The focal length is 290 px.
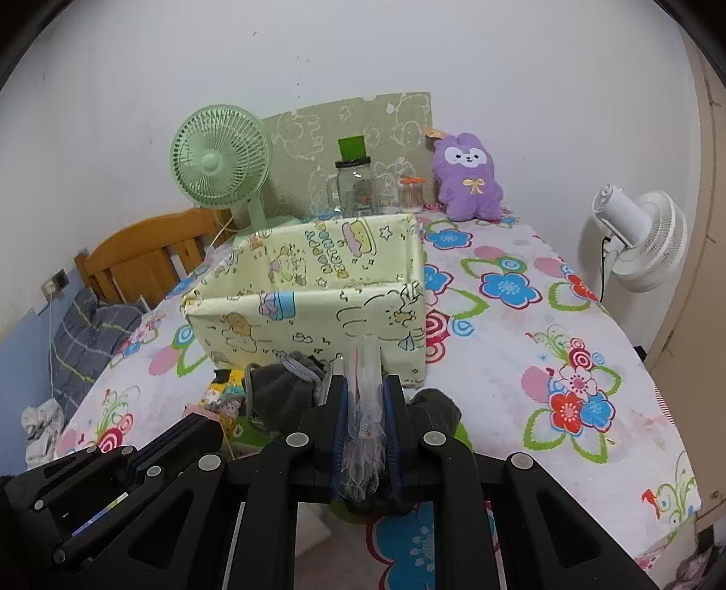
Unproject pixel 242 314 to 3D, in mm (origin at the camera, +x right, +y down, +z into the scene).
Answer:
(-88, 13, 194)

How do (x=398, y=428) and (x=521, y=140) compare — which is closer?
(x=398, y=428)

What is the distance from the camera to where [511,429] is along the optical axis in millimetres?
172

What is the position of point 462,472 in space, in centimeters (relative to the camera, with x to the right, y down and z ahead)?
(2.5, 4.5, 5.9)

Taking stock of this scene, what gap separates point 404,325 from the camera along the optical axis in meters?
0.185

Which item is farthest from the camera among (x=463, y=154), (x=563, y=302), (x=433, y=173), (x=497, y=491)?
(x=433, y=173)

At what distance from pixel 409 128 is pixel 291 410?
0.635 metres

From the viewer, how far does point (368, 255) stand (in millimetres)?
318

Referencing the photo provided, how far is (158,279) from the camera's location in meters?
0.829

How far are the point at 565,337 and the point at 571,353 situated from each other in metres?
0.024

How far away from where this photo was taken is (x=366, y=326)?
190 millimetres

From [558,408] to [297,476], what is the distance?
8.34 inches

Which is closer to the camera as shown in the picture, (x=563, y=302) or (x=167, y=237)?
(x=563, y=302)

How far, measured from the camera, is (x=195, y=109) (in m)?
0.551

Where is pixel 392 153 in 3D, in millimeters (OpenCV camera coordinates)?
(69, -337, 614)

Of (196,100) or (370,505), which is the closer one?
(370,505)

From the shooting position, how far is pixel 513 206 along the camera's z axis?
2.105 ft

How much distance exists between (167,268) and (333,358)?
0.891 m

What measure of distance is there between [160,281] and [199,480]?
1.044m

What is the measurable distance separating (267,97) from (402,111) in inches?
12.95

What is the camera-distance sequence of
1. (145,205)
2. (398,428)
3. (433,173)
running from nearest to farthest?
(398,428), (433,173), (145,205)

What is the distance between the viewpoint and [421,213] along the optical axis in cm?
60.1

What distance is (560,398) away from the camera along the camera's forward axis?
0.181 metres
